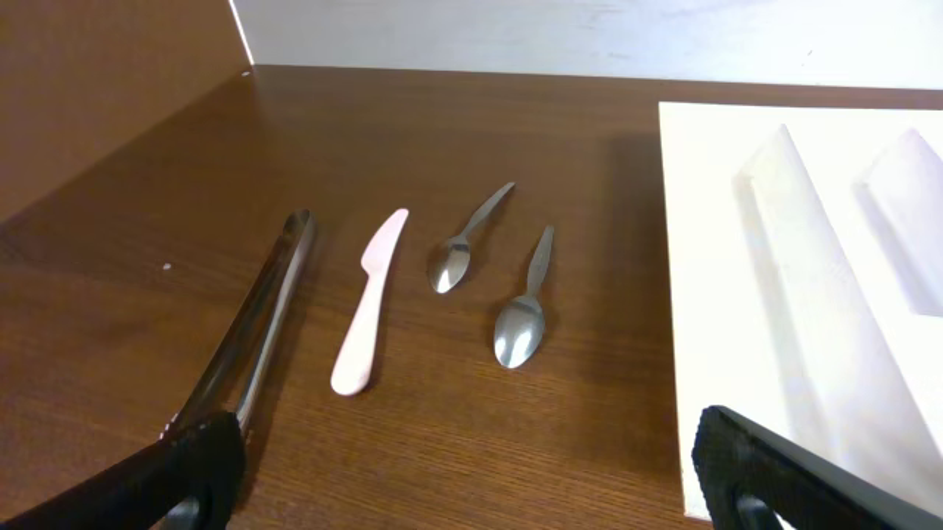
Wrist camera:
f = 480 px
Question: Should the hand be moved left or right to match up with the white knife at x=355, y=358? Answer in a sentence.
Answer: To bring the tool in line with the white knife at x=355, y=358, nudge it left.

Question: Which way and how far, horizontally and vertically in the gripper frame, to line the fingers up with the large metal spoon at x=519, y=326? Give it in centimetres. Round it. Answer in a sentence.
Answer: To line the gripper up with the large metal spoon at x=519, y=326 in its own frame, it should move 3 centimetres right and 8 centimetres down.

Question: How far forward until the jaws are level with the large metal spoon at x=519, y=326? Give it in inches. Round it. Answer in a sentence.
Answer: Ignoring sideways offset, the large metal spoon at x=519, y=326 is ahead of the fingertips along the tool axis by 6 inches.

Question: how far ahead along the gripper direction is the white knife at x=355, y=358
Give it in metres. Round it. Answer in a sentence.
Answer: Projected onto the approach axis, the distance from the fingertips to the white knife at x=355, y=358 comes to 0.15 metres.

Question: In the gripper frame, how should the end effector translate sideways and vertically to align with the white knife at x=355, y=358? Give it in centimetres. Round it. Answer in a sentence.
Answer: The sideways and vertical offset from the gripper's axis to the white knife at x=355, y=358 is 7 centimetres left and 10 centimetres down.

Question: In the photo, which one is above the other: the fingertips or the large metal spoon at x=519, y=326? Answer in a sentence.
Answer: In the photo, the large metal spoon at x=519, y=326 is above the fingertips.

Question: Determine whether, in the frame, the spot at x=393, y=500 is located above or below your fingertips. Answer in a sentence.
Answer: In the frame, the spot at x=393, y=500 is below the fingertips.

